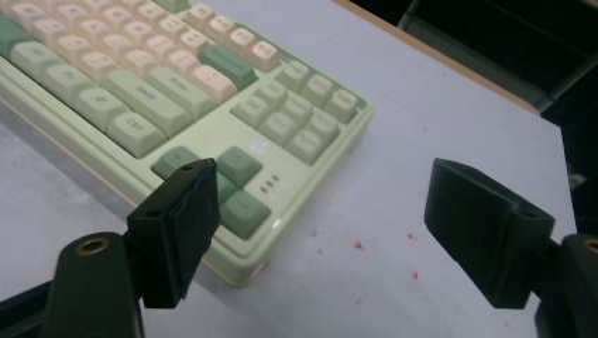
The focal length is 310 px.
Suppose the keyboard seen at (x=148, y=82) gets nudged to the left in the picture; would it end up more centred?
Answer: no
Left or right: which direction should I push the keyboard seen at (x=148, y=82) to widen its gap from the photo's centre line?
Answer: left
